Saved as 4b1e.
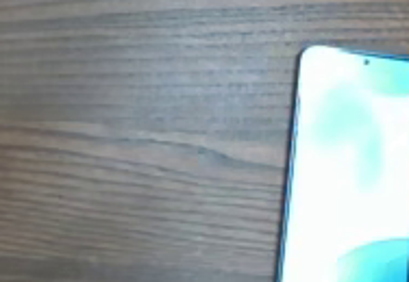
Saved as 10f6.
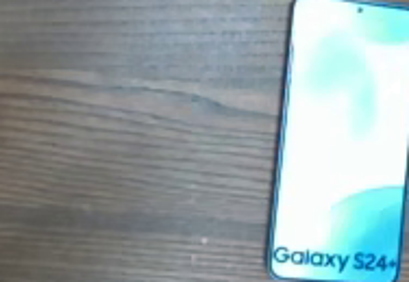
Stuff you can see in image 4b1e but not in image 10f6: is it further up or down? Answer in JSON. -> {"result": "up"}
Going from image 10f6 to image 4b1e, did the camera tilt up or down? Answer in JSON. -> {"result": "up"}
